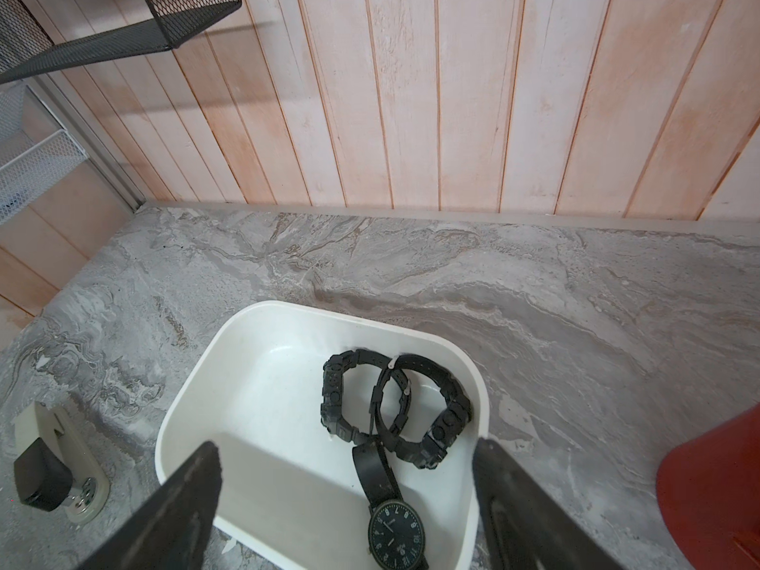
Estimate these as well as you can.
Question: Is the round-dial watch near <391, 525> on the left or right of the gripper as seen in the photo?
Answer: The answer is right.

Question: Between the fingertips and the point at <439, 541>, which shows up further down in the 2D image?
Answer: In the 2D image, the point at <439, 541> appears further down.

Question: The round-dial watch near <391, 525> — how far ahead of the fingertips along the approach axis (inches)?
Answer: Close to 2.8 in.

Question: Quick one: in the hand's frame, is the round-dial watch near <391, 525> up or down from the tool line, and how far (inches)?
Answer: Move 6.6 in down.

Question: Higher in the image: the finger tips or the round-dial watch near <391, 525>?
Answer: In the image, the finger tips appear higher than the round-dial watch near <391, 525>.

